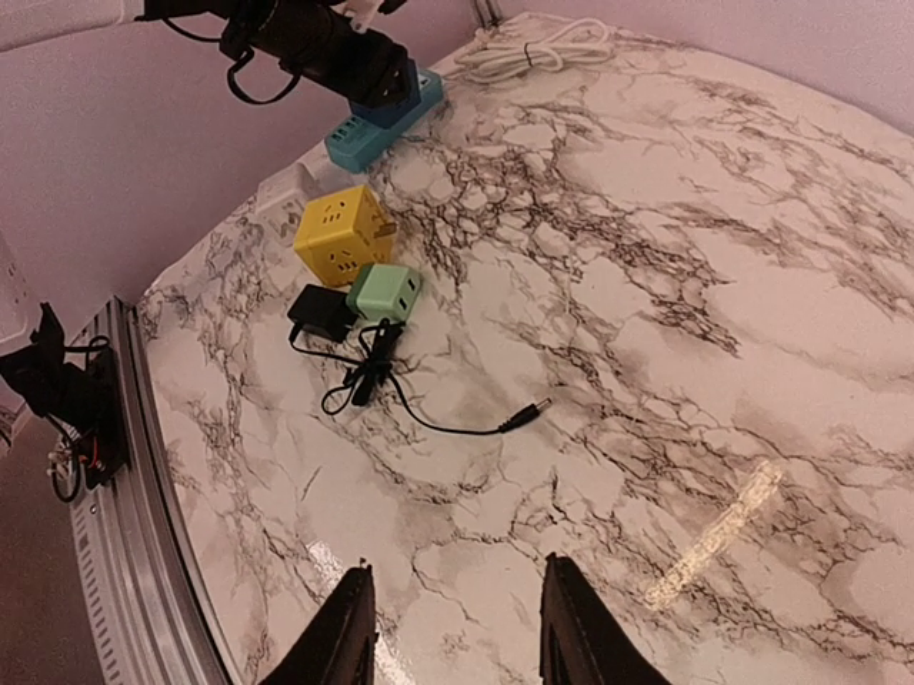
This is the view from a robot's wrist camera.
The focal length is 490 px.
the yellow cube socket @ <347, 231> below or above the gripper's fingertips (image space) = above
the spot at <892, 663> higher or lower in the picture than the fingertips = lower
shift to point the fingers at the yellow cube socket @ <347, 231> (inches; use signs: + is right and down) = -2.9, +0.0
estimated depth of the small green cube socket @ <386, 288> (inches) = 14.3
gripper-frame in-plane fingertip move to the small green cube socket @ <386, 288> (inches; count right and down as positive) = -1.7, +1.5
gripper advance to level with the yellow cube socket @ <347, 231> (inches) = 12.0
